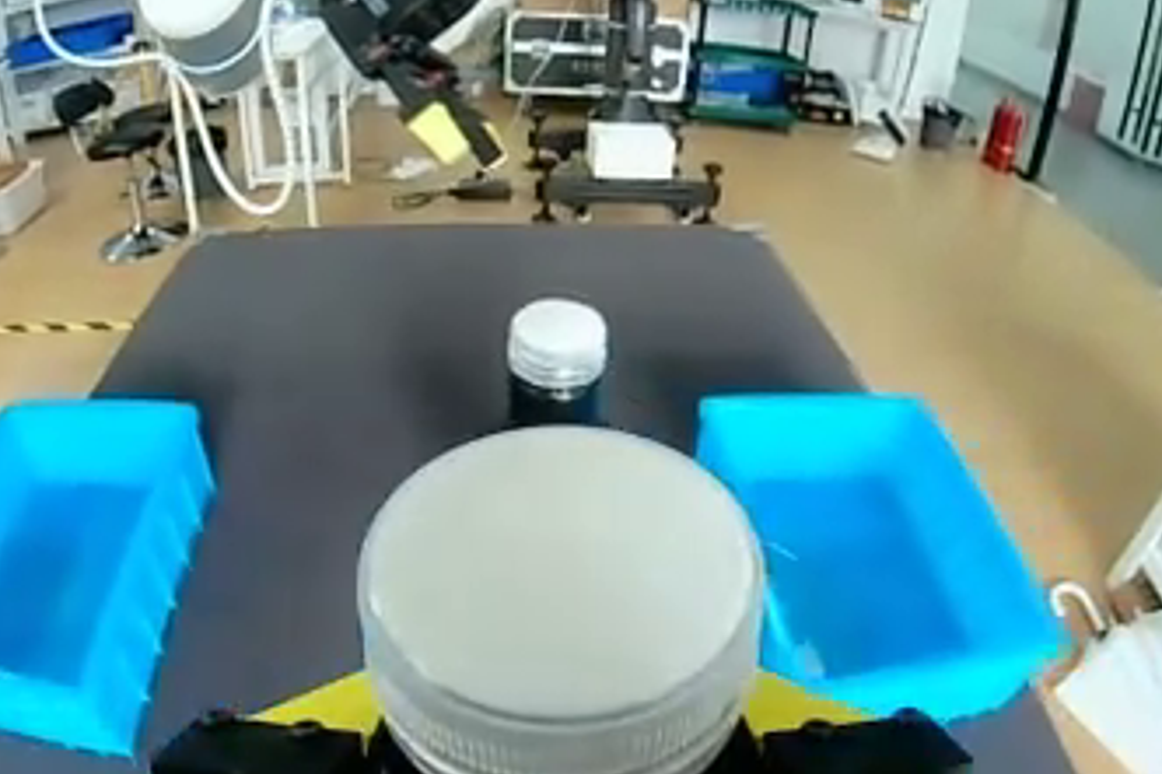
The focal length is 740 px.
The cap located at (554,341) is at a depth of 296 mm.
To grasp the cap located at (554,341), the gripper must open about 40 mm.
